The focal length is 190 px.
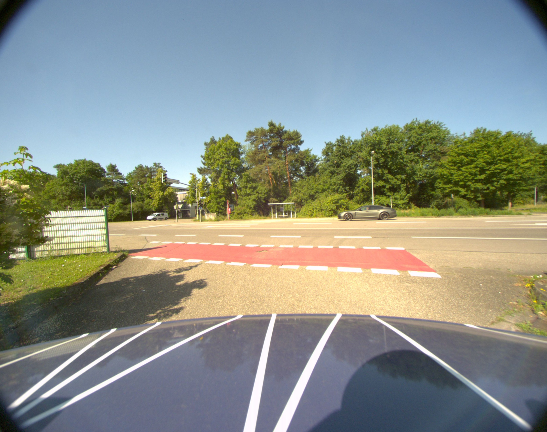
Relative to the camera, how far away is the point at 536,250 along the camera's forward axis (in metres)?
5.67

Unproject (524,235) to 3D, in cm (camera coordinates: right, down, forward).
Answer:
(1007, 70, 774)

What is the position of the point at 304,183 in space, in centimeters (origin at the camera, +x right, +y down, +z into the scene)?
(546, -631, 3462)

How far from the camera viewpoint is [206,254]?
275 inches

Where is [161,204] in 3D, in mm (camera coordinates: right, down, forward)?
(-29812, -3678, 50477)

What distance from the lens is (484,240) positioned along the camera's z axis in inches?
281

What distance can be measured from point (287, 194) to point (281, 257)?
3509 centimetres

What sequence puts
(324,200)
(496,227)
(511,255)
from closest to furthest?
(511,255) < (496,227) < (324,200)

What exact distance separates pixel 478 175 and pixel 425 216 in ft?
25.7

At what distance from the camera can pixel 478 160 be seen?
20.1m

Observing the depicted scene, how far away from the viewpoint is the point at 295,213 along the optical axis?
30.6m

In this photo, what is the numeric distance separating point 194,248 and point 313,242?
5047 mm

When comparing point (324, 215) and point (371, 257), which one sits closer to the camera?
point (371, 257)

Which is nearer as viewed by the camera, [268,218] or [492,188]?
[492,188]

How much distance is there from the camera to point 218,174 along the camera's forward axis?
129 ft

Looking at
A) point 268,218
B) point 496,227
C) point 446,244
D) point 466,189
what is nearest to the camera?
point 446,244

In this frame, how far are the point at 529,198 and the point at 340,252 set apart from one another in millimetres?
63138

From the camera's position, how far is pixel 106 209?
3899cm

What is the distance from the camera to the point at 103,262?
19.2 ft

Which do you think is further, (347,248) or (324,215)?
(324,215)

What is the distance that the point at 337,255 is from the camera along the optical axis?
596cm

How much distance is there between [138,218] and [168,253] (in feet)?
174

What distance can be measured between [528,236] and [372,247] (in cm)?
639
